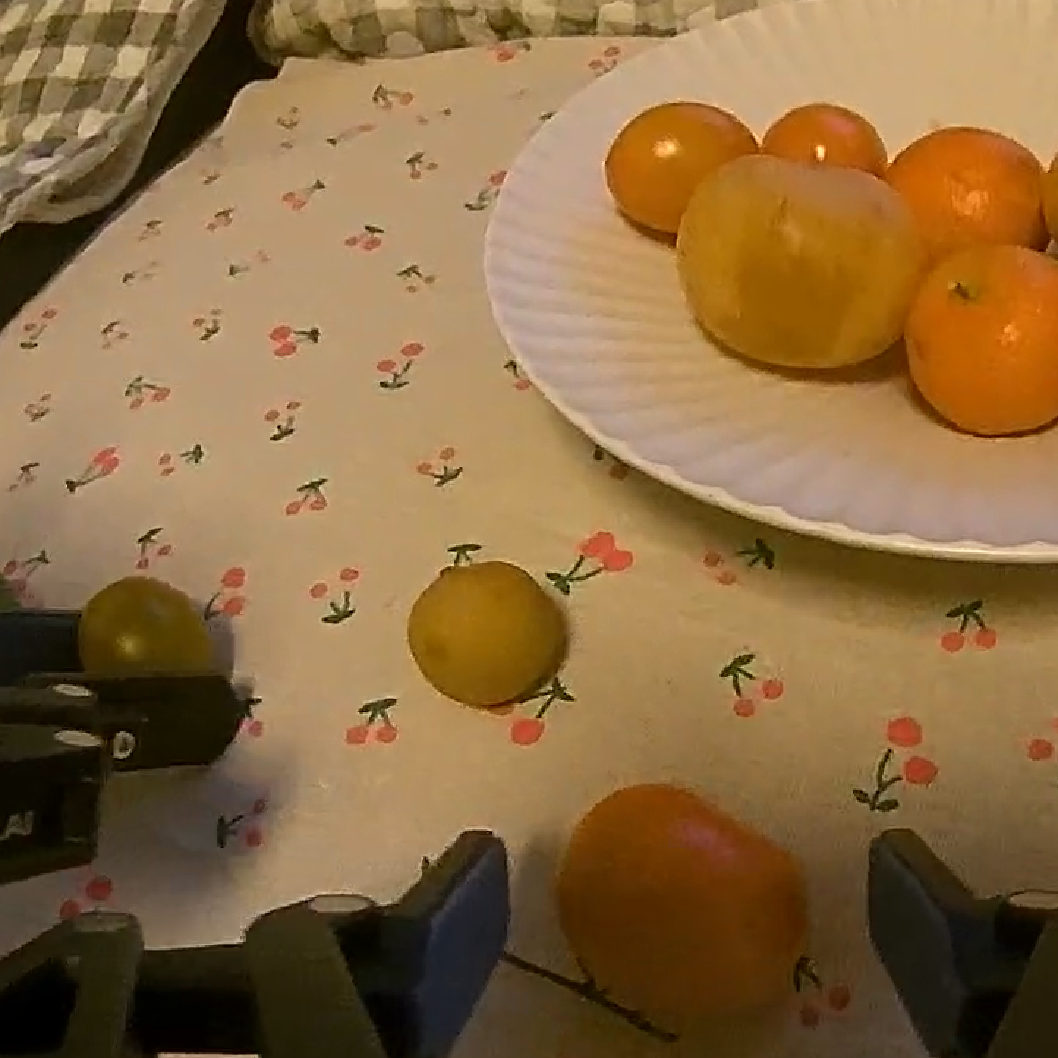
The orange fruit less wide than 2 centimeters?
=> no
